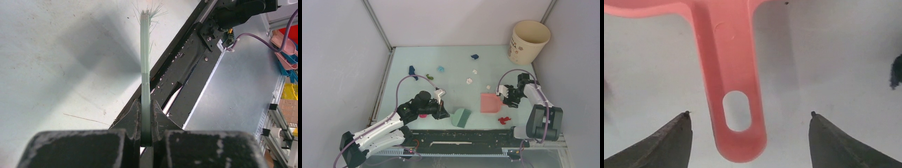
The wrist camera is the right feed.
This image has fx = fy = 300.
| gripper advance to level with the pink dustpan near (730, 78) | 1.2 centimetres |
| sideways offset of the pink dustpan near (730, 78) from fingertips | 0.9 centimetres left |
